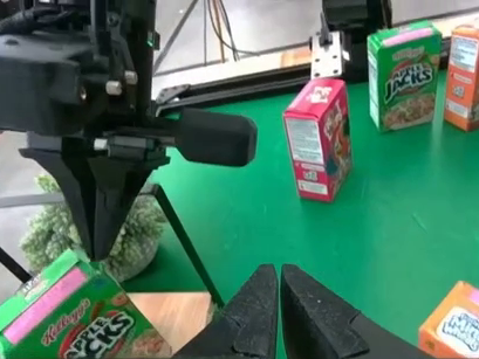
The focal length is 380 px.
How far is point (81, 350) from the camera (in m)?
0.242
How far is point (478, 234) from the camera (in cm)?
37.0
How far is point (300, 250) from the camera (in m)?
0.414
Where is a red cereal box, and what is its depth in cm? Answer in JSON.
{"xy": [316, 115], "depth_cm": 37.1}
